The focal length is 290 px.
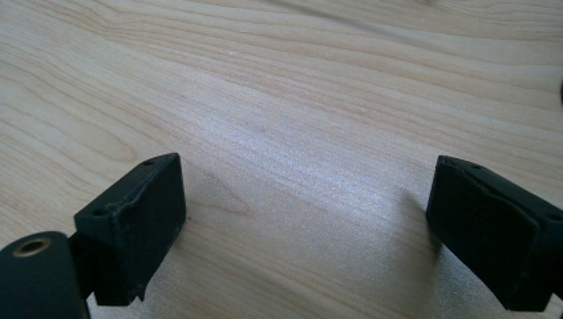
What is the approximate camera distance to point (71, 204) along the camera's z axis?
10.3cm

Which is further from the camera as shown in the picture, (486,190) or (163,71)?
(163,71)

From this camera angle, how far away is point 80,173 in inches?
4.24

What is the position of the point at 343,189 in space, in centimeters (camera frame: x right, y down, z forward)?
(2.2, 1.1, 10.4)

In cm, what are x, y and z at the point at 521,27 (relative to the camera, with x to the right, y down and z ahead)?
(11.8, -6.5, 14.1)

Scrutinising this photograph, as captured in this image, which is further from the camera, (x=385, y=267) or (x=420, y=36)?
(x=420, y=36)

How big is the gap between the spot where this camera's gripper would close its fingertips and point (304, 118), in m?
0.02

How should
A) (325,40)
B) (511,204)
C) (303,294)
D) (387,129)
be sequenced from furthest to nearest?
1. (325,40)
2. (387,129)
3. (303,294)
4. (511,204)

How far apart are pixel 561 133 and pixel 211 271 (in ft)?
0.47

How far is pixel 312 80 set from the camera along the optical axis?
4.99 inches

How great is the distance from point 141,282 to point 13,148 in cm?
9.3

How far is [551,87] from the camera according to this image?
0.12 metres

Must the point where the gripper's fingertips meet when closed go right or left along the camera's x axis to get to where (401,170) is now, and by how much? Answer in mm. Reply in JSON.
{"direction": "right", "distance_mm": 36}

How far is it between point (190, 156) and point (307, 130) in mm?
47

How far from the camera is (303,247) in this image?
9.5 cm

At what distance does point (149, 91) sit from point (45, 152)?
0.05m

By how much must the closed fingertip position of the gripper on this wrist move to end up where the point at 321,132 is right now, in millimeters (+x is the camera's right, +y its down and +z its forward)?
(7, -17, 3)

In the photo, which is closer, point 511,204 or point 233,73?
point 511,204

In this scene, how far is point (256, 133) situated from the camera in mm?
115

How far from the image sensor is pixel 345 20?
0.14 meters

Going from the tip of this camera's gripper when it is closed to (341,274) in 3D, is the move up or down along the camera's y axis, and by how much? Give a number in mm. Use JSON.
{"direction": "down", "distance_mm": 30}

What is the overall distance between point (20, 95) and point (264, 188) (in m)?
0.12

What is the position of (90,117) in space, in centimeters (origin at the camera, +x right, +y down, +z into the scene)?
(-7.9, -1.7, 11.9)

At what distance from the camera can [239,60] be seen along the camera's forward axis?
13.2 centimetres

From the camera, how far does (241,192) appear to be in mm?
104

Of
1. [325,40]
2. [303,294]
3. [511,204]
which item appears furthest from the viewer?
[325,40]

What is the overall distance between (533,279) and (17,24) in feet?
0.73
